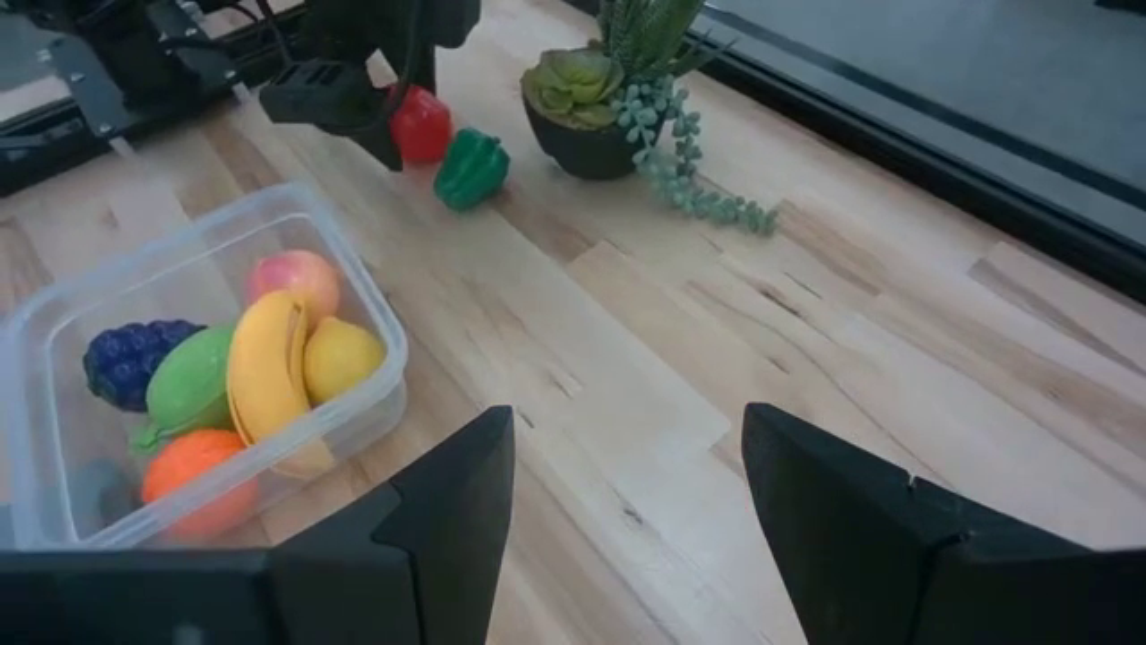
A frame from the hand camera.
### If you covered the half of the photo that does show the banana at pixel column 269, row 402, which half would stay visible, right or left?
right

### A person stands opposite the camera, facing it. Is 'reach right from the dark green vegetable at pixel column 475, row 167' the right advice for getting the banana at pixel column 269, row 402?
yes

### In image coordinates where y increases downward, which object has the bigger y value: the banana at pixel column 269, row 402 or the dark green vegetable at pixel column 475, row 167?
the banana

